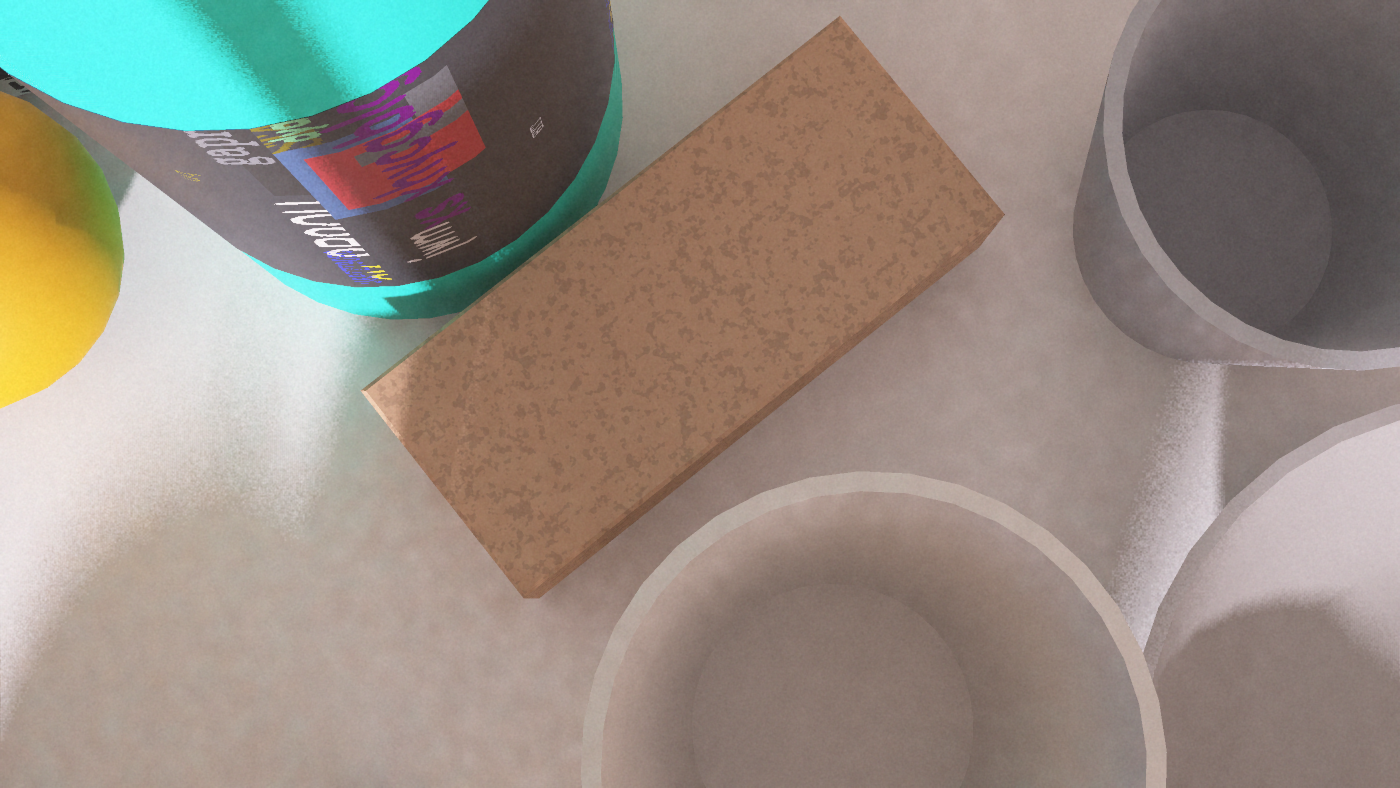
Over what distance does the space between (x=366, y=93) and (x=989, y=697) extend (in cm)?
18.5

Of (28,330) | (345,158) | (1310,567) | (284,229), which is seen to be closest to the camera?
(345,158)

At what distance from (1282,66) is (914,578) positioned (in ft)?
0.394

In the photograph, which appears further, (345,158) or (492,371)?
(492,371)

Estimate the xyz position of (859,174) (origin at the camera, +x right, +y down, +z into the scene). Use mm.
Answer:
(29, -41, 353)

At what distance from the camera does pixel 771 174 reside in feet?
1.158

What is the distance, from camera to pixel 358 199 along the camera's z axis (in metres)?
0.276

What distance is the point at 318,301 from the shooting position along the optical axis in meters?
0.383

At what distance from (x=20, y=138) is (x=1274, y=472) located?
0.234m

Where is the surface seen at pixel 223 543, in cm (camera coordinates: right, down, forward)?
(-9.5, 3.0, 38.0)

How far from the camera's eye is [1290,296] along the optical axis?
0.381m

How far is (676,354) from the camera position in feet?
1.146

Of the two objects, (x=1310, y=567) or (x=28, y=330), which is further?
(x=1310, y=567)

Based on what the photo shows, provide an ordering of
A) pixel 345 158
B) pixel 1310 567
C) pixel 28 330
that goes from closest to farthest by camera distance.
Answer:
1. pixel 345 158
2. pixel 28 330
3. pixel 1310 567

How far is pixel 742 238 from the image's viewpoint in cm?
35.2

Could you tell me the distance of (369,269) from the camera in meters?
0.327

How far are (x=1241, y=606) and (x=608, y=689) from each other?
14.2cm

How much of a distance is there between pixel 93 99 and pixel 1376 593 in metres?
0.265

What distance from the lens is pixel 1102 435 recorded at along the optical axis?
0.382m

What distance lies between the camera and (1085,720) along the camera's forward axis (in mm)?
309

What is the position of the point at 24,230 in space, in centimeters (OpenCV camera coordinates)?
(-11.9, -2.9, 33.6)

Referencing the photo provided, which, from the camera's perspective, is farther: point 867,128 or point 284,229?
point 867,128

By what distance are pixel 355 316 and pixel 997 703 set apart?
14.8cm
